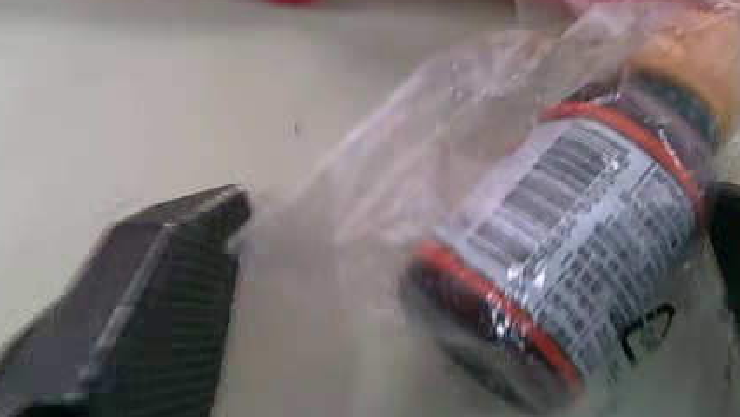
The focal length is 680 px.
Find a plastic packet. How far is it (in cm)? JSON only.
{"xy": [516, 205], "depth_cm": 8.1}
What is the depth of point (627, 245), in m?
0.08
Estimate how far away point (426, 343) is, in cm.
8.2
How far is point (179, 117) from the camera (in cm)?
11.8
